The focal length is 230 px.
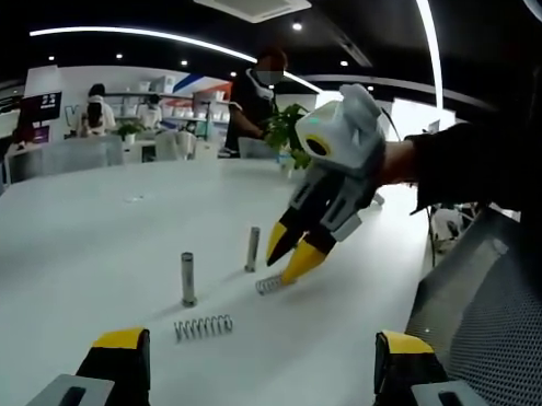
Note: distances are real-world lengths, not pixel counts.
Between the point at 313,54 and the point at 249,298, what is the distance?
201.51 inches

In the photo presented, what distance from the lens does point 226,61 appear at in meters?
4.58

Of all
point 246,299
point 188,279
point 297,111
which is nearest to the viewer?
point 188,279

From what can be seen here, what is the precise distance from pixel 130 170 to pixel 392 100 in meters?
5.51

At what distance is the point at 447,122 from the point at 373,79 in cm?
190.6

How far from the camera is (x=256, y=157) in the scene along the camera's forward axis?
1583 millimetres

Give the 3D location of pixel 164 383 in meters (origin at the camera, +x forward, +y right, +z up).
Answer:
(0.117, -0.079, -0.130)

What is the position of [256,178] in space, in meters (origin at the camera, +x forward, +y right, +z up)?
(0.917, -0.056, 0.096)

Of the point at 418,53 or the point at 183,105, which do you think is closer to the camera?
the point at 418,53

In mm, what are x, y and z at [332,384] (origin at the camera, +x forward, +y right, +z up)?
(136, 50, -142)

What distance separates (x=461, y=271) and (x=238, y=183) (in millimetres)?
709

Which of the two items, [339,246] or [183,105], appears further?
[183,105]

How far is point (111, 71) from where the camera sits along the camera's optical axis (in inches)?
139.77

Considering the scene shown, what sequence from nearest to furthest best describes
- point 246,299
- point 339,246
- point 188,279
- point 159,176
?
point 188,279, point 246,299, point 339,246, point 159,176

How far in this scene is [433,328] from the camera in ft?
0.62

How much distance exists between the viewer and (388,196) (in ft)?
3.33

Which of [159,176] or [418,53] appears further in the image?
[418,53]

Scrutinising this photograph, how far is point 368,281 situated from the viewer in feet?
0.97

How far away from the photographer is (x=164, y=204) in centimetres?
49.7

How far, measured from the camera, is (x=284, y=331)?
0.19 meters

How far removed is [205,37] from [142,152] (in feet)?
9.01

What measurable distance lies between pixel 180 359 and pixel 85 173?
38.36 inches

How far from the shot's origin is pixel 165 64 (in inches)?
162.36
